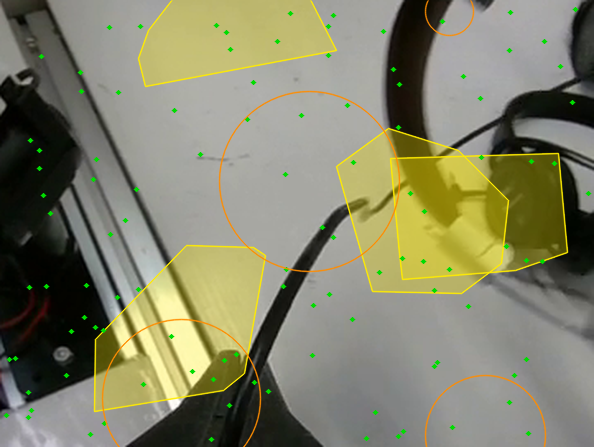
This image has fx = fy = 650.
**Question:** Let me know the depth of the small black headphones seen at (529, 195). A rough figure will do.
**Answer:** About 45cm.

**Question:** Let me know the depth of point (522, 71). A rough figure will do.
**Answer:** About 58cm.

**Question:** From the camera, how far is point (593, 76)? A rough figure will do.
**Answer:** About 56cm.

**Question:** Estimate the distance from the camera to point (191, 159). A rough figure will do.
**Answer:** About 51cm.

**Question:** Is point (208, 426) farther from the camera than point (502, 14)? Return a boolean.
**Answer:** False

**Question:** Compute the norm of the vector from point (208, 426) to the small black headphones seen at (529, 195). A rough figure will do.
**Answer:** About 39cm.

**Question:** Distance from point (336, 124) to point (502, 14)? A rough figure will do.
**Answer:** About 21cm.

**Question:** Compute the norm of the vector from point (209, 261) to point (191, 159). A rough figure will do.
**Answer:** About 9cm.

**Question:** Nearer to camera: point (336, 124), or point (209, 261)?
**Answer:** Point (209, 261).

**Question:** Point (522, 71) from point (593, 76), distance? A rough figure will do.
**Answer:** About 6cm.

